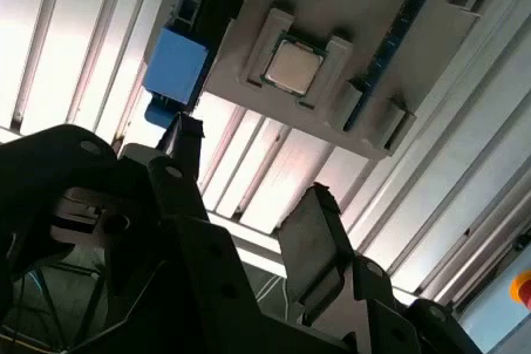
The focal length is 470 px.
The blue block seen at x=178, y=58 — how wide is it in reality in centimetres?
Approx. 2 centimeters.
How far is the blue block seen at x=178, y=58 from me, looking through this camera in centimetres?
Approx. 19 centimeters.
